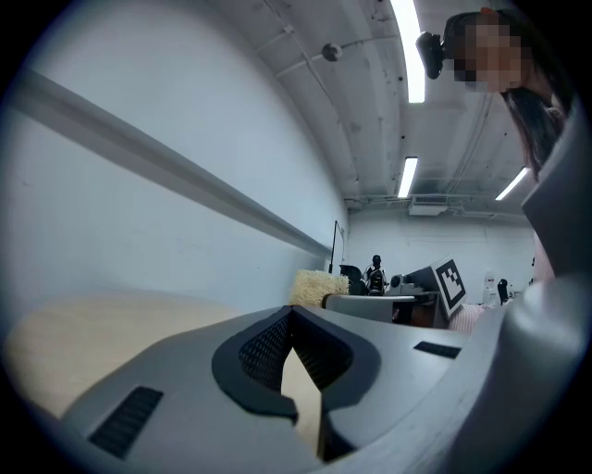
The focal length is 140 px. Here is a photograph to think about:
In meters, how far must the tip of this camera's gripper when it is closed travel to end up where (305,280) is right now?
0.069

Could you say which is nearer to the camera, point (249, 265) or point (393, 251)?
point (249, 265)

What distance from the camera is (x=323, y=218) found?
209.1 centimetres

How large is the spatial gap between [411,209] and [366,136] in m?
2.065

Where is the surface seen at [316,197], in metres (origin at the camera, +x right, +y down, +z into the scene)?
(0.301, -0.522, 1.890)

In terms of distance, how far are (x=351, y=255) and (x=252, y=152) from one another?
3.288 metres

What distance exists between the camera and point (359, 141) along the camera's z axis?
1.932 metres

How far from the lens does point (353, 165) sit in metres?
2.188

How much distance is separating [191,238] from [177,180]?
0.344 meters

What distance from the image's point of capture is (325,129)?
1.717 metres

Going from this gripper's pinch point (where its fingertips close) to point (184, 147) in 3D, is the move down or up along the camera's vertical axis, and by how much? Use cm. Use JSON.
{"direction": "up", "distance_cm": 49.3}

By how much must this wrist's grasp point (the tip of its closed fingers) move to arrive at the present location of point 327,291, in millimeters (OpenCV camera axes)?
(33, 17, 55)

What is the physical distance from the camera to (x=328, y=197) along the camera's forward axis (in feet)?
7.537

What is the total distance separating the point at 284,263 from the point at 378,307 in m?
1.407

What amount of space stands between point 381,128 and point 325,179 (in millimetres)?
1225

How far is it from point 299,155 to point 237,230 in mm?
1126

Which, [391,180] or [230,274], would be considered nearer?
[230,274]

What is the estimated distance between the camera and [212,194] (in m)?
0.817

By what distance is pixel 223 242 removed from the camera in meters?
0.900

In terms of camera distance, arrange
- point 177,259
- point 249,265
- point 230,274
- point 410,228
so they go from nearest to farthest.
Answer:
point 177,259
point 230,274
point 249,265
point 410,228

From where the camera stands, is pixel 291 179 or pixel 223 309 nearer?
pixel 223 309

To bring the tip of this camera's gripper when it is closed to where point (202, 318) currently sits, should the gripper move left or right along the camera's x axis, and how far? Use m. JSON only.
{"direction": "left", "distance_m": 0.410}

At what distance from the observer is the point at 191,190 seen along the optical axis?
0.700 metres

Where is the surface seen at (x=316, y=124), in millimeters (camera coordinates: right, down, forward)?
(308, -1575, 1668)

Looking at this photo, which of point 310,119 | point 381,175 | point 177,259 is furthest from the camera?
point 381,175

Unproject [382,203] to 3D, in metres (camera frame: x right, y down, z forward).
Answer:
(2.197, -0.804, 3.135)

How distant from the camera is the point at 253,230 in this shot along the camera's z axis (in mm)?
1135
